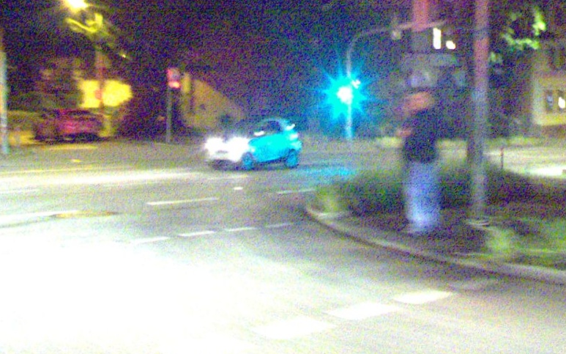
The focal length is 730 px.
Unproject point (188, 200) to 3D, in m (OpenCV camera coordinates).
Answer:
(-1.65, 0.38, 12.98)

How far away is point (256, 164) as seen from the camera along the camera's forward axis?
21573 mm

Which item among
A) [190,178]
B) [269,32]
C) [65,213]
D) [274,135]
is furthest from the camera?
[269,32]

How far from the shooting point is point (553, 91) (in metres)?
51.6

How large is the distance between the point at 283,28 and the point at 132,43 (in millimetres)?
8834

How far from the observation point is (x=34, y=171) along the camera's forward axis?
59.3ft

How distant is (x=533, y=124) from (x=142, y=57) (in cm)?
2672

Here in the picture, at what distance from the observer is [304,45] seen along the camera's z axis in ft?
127

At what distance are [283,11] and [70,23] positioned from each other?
40.2 feet

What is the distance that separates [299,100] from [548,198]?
3491 centimetres

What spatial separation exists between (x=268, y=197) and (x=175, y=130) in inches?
948

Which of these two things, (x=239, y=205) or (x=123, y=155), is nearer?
(x=239, y=205)

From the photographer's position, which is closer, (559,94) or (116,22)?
(116,22)

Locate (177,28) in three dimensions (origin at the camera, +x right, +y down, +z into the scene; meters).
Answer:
(-5.91, -8.09, 40.56)

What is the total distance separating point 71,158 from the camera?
23.0 m

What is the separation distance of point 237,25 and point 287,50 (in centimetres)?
366

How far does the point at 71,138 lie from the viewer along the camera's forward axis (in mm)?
31933

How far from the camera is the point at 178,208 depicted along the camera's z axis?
38.6 ft

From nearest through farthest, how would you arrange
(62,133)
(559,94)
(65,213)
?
(65,213), (62,133), (559,94)

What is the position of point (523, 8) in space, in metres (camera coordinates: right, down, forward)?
(6.00, -4.08, 17.75)

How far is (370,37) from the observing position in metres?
38.1

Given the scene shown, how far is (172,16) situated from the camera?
133 feet
